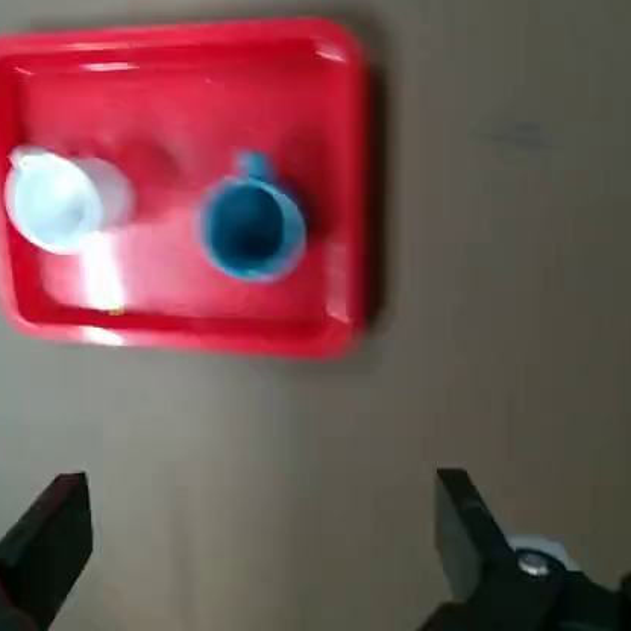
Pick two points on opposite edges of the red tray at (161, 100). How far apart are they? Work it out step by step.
Actual span ≈ 26.0 cm
Edge pixels: (168, 27), (173, 345)
Span in pixels = sqrt((173 - 168)^2 + (345 - 27)^2) = 318 px
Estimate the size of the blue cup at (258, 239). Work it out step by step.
Actual span ≈ 8.1 cm
Edge pixels: (219, 182), (282, 275)
Span in pixels = sqrt((282 - 219)^2 + (275 - 182)^2) = 112 px
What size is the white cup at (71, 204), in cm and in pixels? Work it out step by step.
Actual span ≈ 9.9 cm
Edge pixels: (5, 193), (129, 215)
Span in pixels = sqrt((129 - 5)^2 + (215 - 193)^2) = 126 px
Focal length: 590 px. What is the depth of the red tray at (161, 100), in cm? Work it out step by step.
Distance = focal length * actual span / span in pixels = 590 * 26.0 / 318 = 48.2 cm
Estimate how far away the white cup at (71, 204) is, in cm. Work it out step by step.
Distance = focal length * actual span / span in pixels = 590 * 9.9 / 126 = 46.4 cm
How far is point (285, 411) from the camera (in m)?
0.538
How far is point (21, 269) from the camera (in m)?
0.539
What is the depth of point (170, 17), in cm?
47.3
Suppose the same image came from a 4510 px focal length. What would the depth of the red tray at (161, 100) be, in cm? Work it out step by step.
Distance = focal length * actual span / span in pixels = 4510 * 26.0 / 318 = 368.7 cm
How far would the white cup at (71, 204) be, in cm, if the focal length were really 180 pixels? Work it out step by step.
Distance = focal length * actual span / span in pixels = 180 * 9.9 / 126 = 14.1 cm
